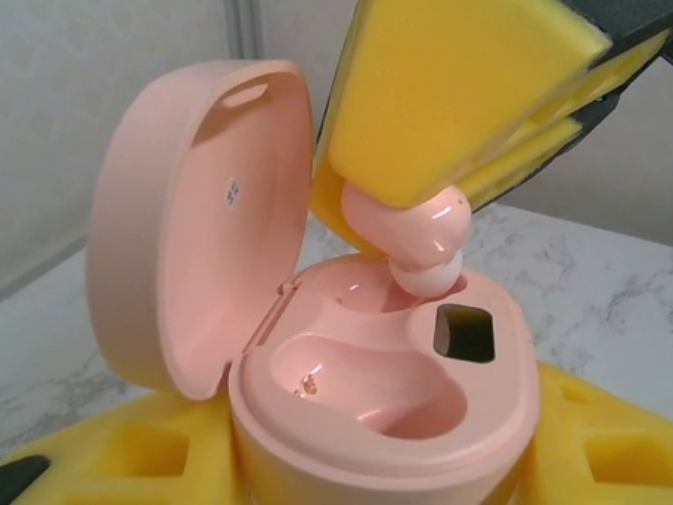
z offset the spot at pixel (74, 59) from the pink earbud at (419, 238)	50.0 cm
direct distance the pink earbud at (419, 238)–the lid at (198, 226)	3.2 cm
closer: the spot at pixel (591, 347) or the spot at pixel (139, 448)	the spot at pixel (139, 448)
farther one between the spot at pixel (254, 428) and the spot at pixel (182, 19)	the spot at pixel (182, 19)
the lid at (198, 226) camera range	8.2 cm
